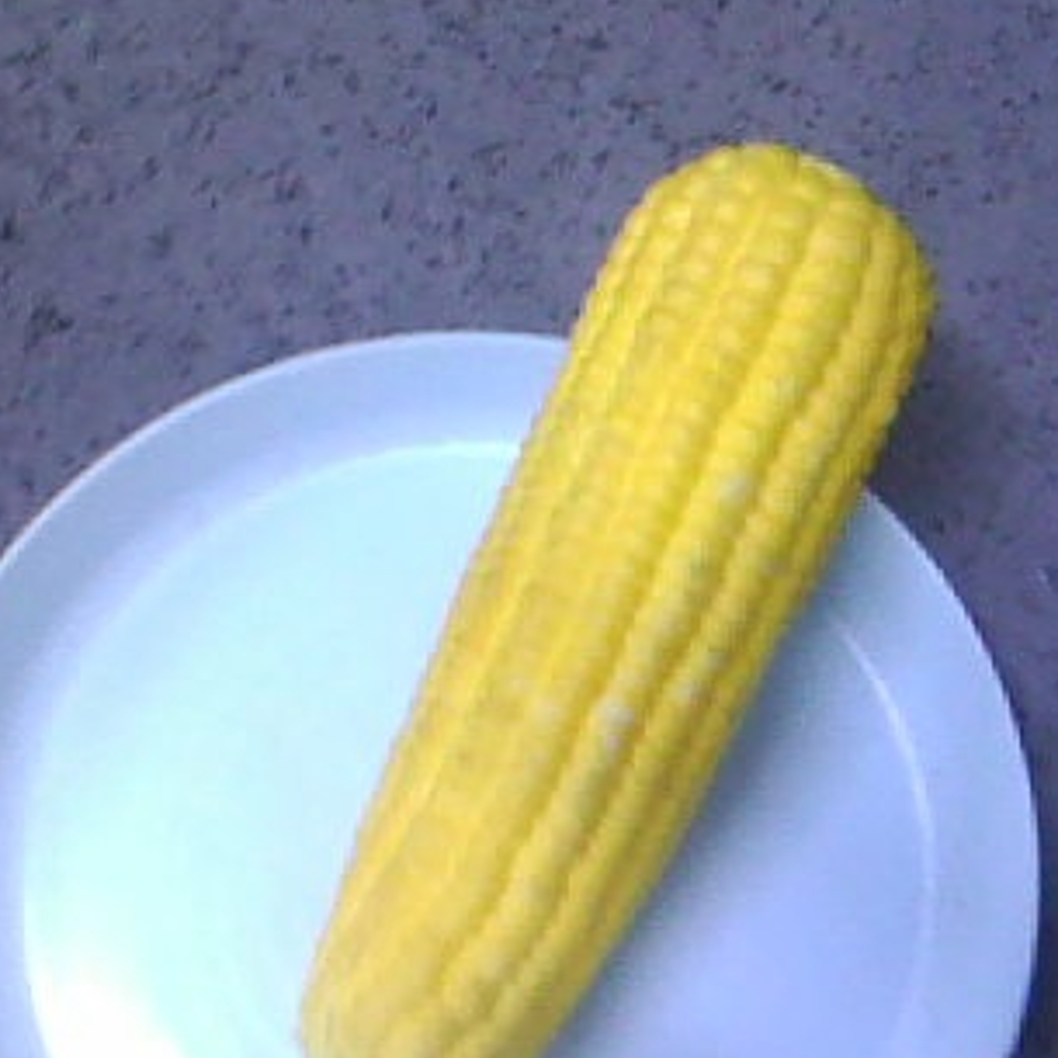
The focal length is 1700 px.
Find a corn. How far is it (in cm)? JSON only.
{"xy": [698, 452], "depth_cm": 23.9}
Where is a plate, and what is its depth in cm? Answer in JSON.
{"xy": [157, 712], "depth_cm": 29.6}
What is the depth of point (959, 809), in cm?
28.0
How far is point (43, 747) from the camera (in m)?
0.29
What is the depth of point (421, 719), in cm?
25.7
